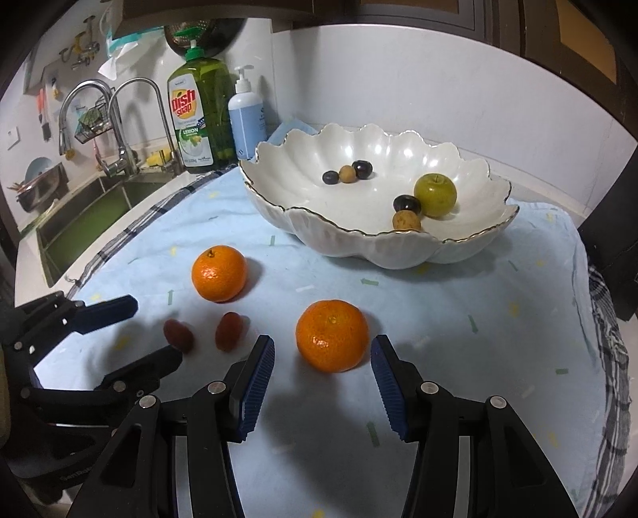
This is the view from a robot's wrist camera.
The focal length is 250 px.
Prompt: Imagine wiping the image blank with a sideways stroke beginning at the left border. Does the green apple vanish ahead of the centre point? Format: JSON
Response: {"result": "no"}

Prompt: Moving a pointer rightward across the image, is the green apple reached after the round orange fruit seen at [331, 333]? Format: JSON
Response: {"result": "yes"}

Prompt: In a coordinate system for this image where y increases upward, would the green apple get a higher y value than the round orange fruit seen at [331, 333]? Format: JSON
Response: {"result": "yes"}

